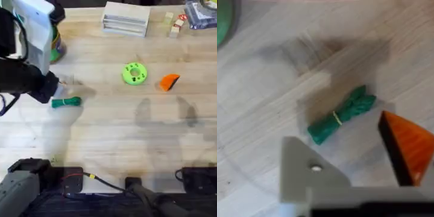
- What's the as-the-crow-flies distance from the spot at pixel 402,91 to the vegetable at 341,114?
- About 9.0 centimetres
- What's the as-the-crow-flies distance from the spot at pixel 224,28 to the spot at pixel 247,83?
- About 7.8 centimetres
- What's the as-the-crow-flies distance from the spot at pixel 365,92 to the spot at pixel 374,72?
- About 3.0 centimetres
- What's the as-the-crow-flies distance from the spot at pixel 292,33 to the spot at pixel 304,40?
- About 1.7 centimetres
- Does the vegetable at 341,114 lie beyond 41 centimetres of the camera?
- Nope
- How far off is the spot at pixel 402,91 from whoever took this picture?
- About 30.8 centimetres
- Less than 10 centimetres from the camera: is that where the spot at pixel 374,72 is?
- Nope
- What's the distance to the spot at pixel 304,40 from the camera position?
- About 29.1 centimetres
